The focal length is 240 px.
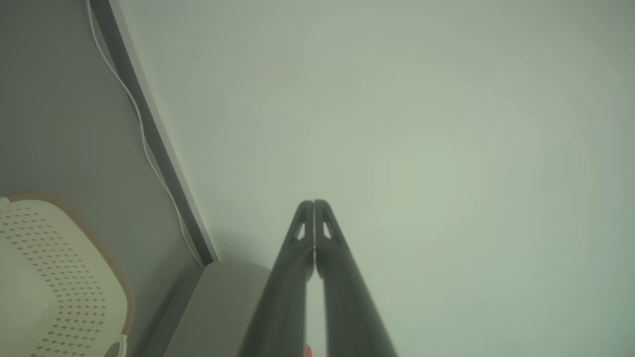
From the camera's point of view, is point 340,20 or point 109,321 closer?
point 109,321

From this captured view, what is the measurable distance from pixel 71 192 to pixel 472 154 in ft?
3.036

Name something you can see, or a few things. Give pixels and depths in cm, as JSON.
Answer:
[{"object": "basket", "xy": [54, 277], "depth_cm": 37.5}]

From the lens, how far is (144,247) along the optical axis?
2.078ft

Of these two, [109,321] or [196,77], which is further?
[196,77]

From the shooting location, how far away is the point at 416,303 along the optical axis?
97.5 cm

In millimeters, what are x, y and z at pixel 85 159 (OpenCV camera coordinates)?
(-491, -61, 482)

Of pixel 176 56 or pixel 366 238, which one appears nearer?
pixel 176 56

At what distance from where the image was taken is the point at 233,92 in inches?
23.55

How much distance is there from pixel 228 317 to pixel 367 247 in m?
0.484

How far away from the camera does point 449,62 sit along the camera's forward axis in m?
0.534

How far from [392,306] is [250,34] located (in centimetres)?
106.4

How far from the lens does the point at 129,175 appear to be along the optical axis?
59.8cm

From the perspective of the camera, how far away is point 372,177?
2.306 feet

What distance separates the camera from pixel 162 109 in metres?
0.629

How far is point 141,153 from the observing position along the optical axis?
2.110 feet

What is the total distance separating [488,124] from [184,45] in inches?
29.98

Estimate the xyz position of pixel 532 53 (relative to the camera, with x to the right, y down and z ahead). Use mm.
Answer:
(470, -300, 508)
